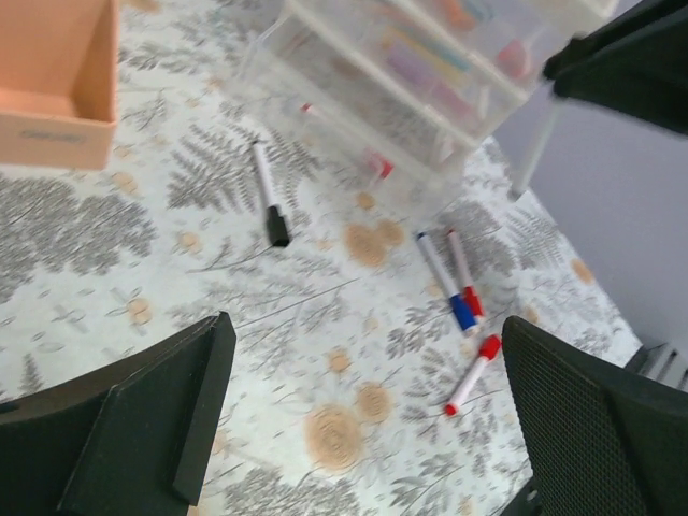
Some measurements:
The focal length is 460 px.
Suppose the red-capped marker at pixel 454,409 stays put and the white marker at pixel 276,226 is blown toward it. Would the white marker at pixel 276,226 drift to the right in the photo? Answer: yes
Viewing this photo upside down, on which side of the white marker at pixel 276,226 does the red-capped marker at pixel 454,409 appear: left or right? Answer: left
